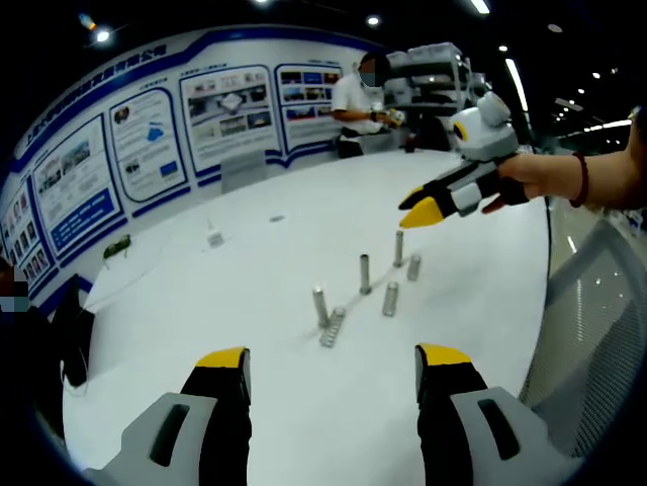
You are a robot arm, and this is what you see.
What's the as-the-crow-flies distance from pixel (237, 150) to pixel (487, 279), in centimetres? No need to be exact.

225 cm

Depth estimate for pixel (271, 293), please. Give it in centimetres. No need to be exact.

31 cm

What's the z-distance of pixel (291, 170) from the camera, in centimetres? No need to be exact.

236 cm

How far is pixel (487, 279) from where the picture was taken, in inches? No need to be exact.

10 in

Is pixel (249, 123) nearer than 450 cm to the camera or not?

yes

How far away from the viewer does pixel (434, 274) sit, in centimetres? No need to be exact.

29 cm

